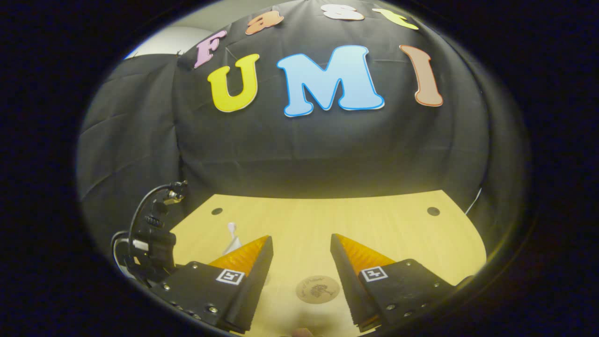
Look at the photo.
For my depth test, please say which of the surface at (277, 67) and the surface at (218, 190) is the farther object. Use a full sentence.
Looking at the surface at (277, 67) and the surface at (218, 190), the one further back is the surface at (218, 190).
I'd like to know the distance between the surface at (277, 67) and the surface at (290, 126). Use a full sentence.
The actual distance between the surface at (277, 67) and the surface at (290, 126) is close to 0.301 metres.
How much extra distance from the camera does the surface at (287, 206) have compared with the surface at (264, 223)? Use a full sentence.
Seen from the camera, the surface at (287, 206) lies further off than the surface at (264, 223) by about 0.089 metres.
Is the camera more than 0.39 metres away from the surface at (290, 126)?
Yes
Is the surface at (382, 237) at a shallower depth than the surface at (390, 165)?
Yes
